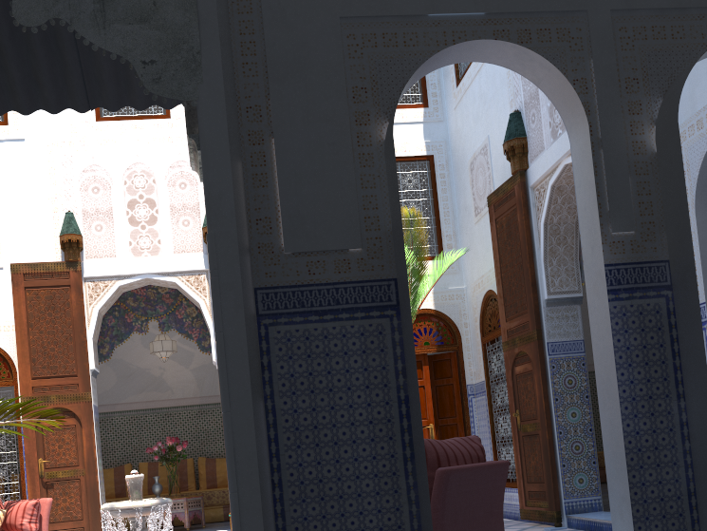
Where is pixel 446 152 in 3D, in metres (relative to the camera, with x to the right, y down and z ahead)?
(0.85, -1.01, 7.99)

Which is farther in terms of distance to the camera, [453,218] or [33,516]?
[453,218]

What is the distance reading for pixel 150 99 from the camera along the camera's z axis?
356cm

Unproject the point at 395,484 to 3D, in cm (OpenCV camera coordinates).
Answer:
(14, 70, 262)

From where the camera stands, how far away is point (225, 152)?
251 centimetres

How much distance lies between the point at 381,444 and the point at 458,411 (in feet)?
16.3

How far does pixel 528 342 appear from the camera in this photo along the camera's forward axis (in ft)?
19.6

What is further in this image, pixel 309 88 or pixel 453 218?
pixel 453 218

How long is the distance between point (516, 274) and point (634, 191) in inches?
125

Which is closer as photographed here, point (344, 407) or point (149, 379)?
point (344, 407)

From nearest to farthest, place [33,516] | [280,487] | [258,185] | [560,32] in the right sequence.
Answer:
[280,487] < [258,185] < [560,32] < [33,516]

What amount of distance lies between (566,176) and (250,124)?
11.0 ft

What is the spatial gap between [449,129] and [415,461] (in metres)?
5.72

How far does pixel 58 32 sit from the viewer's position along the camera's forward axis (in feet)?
10.8

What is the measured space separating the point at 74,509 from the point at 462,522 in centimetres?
445

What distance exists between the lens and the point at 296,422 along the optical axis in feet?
8.62

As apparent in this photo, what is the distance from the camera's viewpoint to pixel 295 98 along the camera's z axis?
2880mm

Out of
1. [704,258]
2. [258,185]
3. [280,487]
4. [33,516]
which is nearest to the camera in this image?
[280,487]

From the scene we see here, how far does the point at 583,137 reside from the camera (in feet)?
9.51

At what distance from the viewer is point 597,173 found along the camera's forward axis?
299 cm

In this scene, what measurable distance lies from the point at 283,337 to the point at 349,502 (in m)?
0.58

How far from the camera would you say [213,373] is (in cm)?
945

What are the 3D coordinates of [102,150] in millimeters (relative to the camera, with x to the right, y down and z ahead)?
(-2191, -983, 7508)
